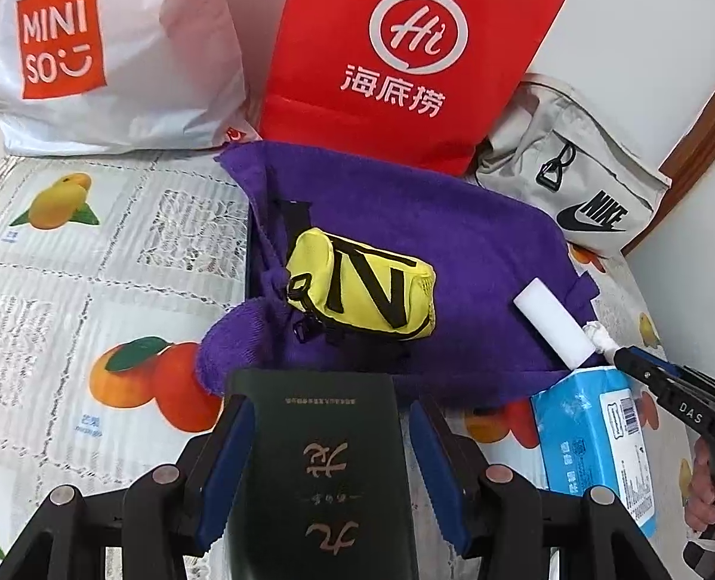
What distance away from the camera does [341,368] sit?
8.73 inches

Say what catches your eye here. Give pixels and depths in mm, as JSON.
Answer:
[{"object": "dark box", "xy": [323, 511], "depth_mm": 122}, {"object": "yellow pouch", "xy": [362, 287], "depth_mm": 247}, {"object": "purple towel", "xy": [481, 254], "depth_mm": 347}, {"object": "desk", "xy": [40, 314], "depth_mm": 170}, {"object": "paper bag", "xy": [410, 34], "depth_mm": 255}]

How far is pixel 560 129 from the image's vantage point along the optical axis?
345 mm

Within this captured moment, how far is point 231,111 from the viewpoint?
29.8 cm

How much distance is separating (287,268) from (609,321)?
1.350 feet

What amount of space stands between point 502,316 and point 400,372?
125mm

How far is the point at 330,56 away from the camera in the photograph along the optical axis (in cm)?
27.2

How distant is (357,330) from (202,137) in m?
0.21

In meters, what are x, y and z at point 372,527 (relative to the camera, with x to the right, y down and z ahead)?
(0.007, 0.094, 0.125)

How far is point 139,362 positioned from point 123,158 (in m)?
0.20

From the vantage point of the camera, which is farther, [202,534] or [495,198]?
[495,198]

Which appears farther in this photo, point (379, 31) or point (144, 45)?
point (379, 31)

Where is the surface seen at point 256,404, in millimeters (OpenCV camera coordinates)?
(-41, 46, 139)

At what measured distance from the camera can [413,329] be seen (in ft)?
0.77

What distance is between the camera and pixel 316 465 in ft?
0.43

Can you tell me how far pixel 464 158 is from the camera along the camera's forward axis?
36.9 centimetres

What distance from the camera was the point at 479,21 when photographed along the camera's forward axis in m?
0.24

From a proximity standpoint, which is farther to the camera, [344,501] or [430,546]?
[430,546]
